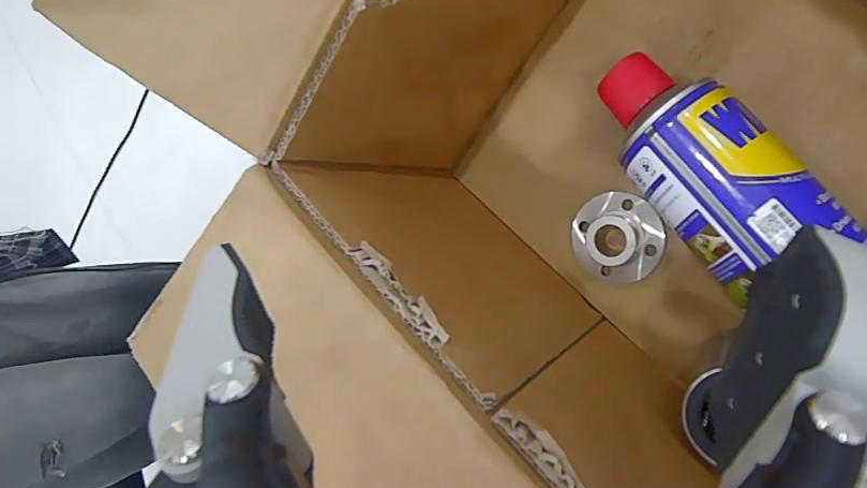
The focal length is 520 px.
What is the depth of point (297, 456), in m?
0.09
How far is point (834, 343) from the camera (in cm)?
7.3
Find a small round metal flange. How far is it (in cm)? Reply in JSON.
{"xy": [615, 235], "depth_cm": 30.7}
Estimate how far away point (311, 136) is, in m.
0.24
